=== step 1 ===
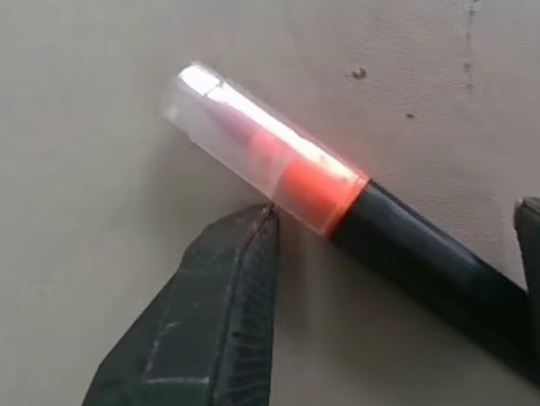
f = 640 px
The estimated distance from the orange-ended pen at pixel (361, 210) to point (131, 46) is 0.048 m.
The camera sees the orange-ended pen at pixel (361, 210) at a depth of 0.096 m.
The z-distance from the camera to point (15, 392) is 0.103 m.
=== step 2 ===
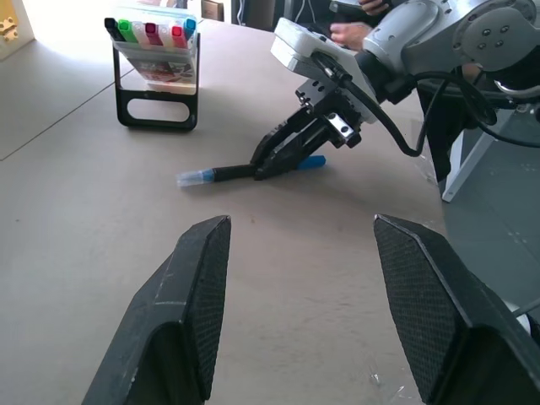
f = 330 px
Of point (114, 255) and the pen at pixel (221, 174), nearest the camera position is point (114, 255).
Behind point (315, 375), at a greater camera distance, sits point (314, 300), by 0.031 m.
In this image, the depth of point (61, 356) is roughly 0.170 m.
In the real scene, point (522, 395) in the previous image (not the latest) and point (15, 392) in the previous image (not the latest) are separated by 0.078 m, point to point.
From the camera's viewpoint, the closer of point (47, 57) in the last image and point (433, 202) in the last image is point (433, 202) in the last image.
